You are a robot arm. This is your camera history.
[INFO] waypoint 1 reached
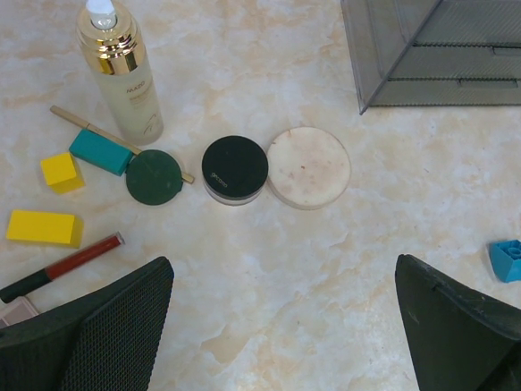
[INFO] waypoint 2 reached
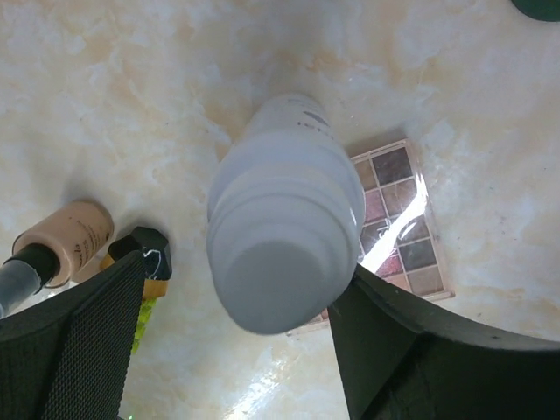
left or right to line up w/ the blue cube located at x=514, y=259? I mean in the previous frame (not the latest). For the blue cube located at x=514, y=259, it's right.
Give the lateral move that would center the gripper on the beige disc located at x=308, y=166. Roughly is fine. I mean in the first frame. For the beige disc located at x=308, y=166: 1 in to the right.
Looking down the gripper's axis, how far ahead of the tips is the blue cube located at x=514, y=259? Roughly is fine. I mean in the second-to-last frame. About 5 in along the axis.
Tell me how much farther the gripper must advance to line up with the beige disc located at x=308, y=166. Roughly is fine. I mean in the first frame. Something like 8 in.
